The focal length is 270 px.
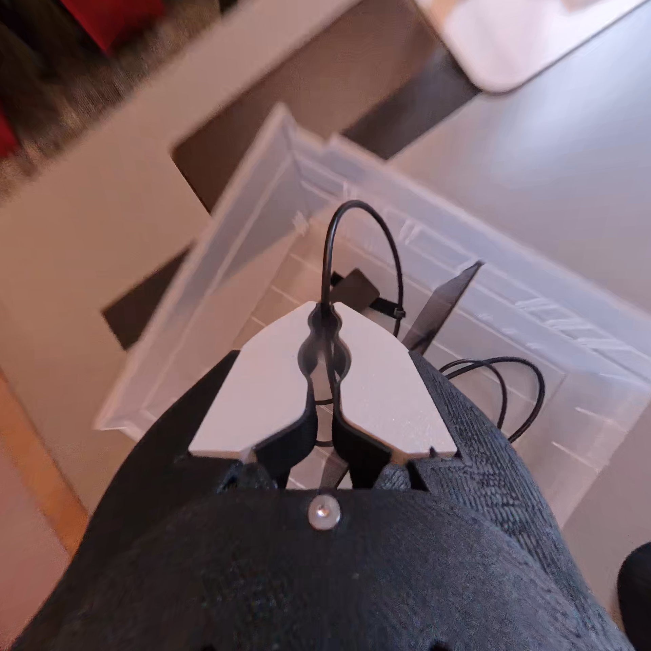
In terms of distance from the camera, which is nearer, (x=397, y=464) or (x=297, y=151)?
(x=397, y=464)

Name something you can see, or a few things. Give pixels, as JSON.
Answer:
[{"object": "black usb cable", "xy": [328, 258]}, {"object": "clear bin", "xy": [246, 218]}]

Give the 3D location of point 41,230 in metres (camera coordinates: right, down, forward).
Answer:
(-0.287, -0.096, 0.276)

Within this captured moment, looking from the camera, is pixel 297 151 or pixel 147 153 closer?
pixel 297 151

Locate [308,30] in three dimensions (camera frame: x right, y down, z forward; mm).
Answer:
(-16, -270, 250)

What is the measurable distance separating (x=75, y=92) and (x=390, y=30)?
1.517 metres

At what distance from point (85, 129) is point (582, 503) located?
1.728 meters

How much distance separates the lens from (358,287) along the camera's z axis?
0.236 meters

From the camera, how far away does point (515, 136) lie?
23.6 centimetres

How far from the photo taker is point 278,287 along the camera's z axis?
0.255 meters

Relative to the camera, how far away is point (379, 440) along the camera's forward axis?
6.7cm

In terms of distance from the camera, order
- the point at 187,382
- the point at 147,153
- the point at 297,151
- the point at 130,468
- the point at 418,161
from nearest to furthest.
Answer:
1. the point at 130,468
2. the point at 297,151
3. the point at 187,382
4. the point at 418,161
5. the point at 147,153

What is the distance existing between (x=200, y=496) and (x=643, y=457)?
1.136 ft

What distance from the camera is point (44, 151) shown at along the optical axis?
1.106 m

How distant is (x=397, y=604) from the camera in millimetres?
40

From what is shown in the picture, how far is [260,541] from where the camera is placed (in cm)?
4.6

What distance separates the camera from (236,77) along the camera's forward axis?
25.6 cm

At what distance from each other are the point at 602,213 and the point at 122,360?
17.87 inches
